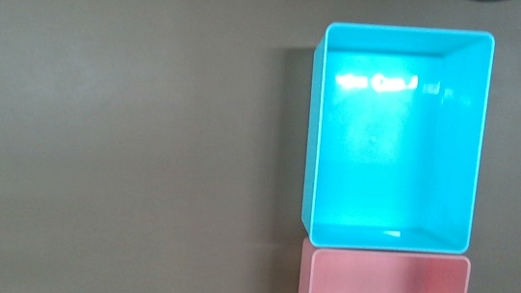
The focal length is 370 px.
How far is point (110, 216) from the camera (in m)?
0.647
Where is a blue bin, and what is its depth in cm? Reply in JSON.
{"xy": [399, 95], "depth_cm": 62.8}
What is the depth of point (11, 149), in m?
0.634
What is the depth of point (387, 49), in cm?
60.4
